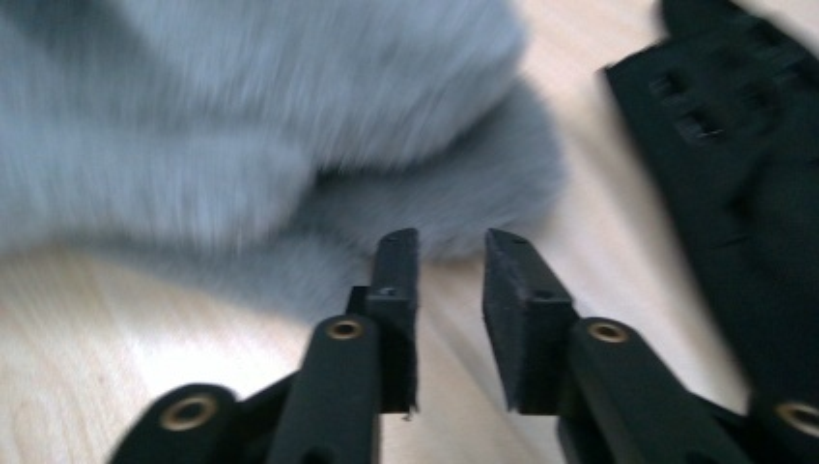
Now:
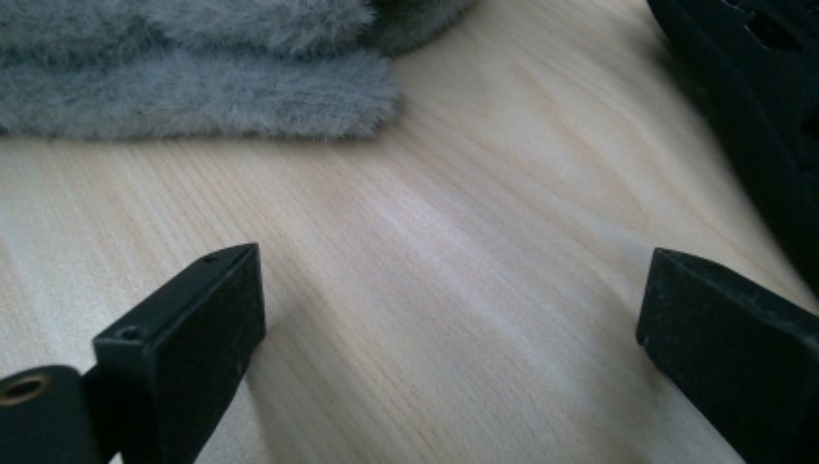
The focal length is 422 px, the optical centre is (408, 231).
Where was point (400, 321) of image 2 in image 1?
hidden
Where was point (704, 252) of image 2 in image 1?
[640, 311]
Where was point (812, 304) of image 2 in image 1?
[723, 357]
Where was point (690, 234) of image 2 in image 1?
[631, 296]
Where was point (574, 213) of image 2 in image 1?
hidden
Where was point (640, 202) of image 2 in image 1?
[592, 266]
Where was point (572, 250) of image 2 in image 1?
hidden
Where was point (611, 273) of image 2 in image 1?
hidden
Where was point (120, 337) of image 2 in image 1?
on the gripper
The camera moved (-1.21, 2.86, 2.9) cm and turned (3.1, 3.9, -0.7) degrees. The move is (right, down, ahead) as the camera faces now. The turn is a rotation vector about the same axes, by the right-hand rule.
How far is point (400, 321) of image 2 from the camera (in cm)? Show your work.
In image 1: hidden, so can't triangulate
Depth by eye ≈ 10.1 cm
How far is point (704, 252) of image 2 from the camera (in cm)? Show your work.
In image 1: (640, 311)
Lens distortion: small
Without the rotation = (640, 311) rotated by (-3.1, -3.9, 0.7) degrees = (605, 334)
Shift in x = 605 - 704 = -99 px
Pixels from centre = 605 - 408 = 197 px
Depth = (focal length × move right - pixels from centre × move ahead) / shift = (422 × (-1.21) - 197 × 2.9) / (-99) = (-510.62 - 571.3) / (-99) = -1081.92 / (-99) = 10.9 cm
